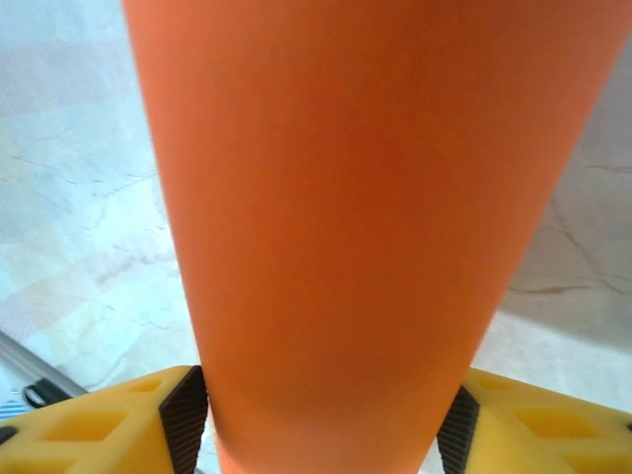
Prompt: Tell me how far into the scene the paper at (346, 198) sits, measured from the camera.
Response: about 4.7 centimetres

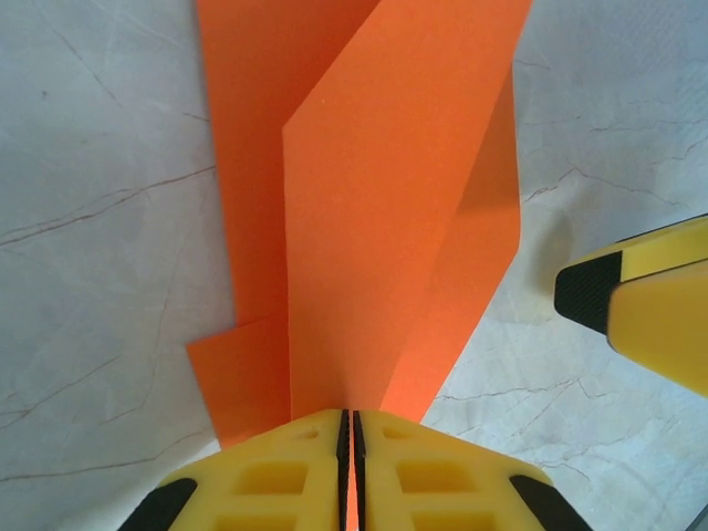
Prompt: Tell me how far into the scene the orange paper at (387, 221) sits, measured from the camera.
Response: about 9.0 centimetres

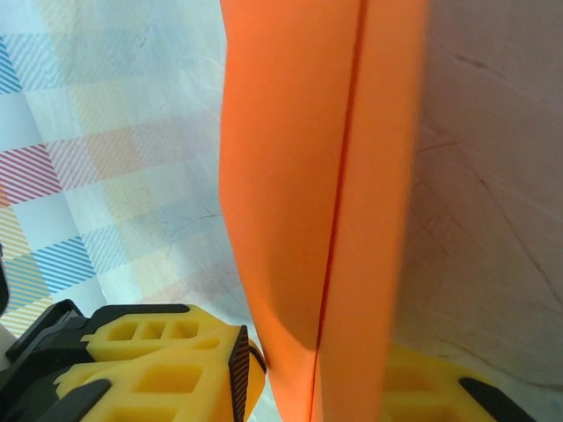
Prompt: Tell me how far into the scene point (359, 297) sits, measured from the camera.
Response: about 8.1 centimetres

